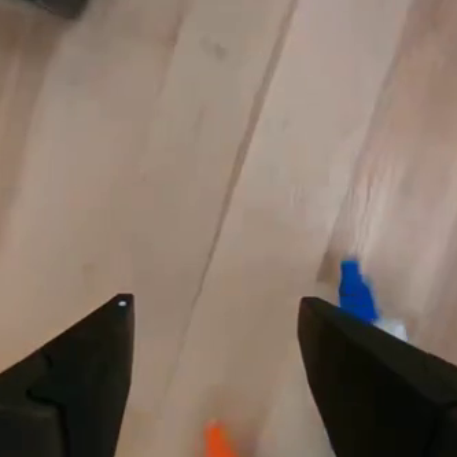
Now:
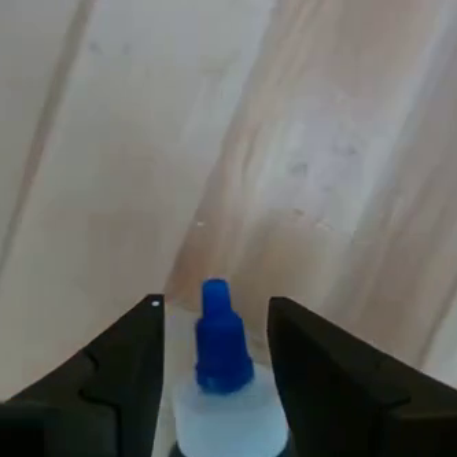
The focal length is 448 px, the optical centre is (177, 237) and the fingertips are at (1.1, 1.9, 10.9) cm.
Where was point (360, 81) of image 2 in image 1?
[444, 130]
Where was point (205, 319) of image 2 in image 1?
[342, 287]
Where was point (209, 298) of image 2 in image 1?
[349, 275]
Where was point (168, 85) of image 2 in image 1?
[313, 143]
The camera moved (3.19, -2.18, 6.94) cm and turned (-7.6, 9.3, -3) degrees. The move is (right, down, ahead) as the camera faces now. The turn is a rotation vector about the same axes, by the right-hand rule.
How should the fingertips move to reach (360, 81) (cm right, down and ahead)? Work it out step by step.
Match in image 1: (444, 130)
Lens distortion: small
With the camera's turn undone = (444, 130) rotated by (7.6, -9.3, 3) degrees = (368, 88)
Parallax in x = 368 − 360 = 8 px, too small to triangulate
Depth ≈ 12.0 cm
Right of the camera = (x − centre x) × depth / focal length = (360 − 177) × 12.0 / 448 = 4.9 cm
Down from the camera = (y − centre y) × depth / focal length = (81 − 237) × 12.0 / 448 = -4.2 cm
Offset = (right, down, depth) − fingertips = (4.9, -4.2, 12.0) − (1.1, 1.9, 10.9) = (3.8, -6.1, 1.1) cm
Would the fingertips close on that exact spot? no
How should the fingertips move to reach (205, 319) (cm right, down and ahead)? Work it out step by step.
Match in image 1: (342, 287)
Lens distortion: small
With the camera's turn undone = (342, 287) rotated by (7.6, -9.3, 3) degrees = (261, 233)
Parallax in y = 233 − 319 = -86 px
Pixels from centre = 233 − 237 = -4 px
Depth = (focal length × move down − pixels from centre × move ahead) / parallax = (448 × (-2.18) − (-4) × 6.94) / (-86) = (-976.64 − (-27.76)) / (-86) = -948.88 / (-86) = 11.0 cm
Right of the camera = (x − centre x) × depth / focal length = (205 − 177) × 11.0 / 448 = 0.7 cm
Down from the camera = (y − centre y) × depth / focal length = (319 − 237) × 11.0 / 448 = 2.0 cm
Offset = (right, down, depth) − fingertips = (0.7, 2.0, 11.0) − (1.1, 1.9, 10.9) = (-0.4, 0.1, 0.1) cm
Would the fingertips close on that exact spot? yes
